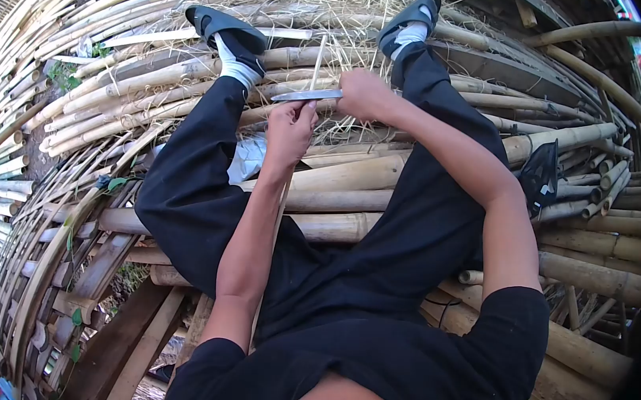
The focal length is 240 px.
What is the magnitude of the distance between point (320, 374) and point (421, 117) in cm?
34.4

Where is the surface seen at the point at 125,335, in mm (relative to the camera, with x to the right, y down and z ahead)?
(-490, 367, 401)

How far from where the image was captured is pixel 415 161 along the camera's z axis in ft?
1.445

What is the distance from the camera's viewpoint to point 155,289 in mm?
600

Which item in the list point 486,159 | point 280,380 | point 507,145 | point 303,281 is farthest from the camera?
point 507,145

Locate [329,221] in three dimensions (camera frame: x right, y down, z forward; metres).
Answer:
(0.018, 0.041, 0.459)

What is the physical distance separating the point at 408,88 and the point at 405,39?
196mm

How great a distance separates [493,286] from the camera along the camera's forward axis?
0.687ft

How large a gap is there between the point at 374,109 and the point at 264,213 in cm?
22.6

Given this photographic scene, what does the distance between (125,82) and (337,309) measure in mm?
892

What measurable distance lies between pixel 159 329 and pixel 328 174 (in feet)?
1.861

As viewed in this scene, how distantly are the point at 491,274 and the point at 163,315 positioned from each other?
70.6cm

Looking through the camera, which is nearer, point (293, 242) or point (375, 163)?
point (293, 242)

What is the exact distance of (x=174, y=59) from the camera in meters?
0.594

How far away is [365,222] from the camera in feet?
1.538

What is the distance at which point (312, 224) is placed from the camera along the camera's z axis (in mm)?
453

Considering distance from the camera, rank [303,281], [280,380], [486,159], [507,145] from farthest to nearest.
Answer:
[507,145]
[303,281]
[486,159]
[280,380]

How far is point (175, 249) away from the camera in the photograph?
0.347 meters

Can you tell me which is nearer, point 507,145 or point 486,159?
point 486,159

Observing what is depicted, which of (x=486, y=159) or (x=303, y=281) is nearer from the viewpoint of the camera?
(x=486, y=159)

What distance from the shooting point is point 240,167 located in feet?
1.977

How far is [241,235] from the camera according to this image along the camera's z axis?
1.119ft

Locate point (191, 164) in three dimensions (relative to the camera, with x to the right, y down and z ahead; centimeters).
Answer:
(-21.5, -5.7, 36.3)
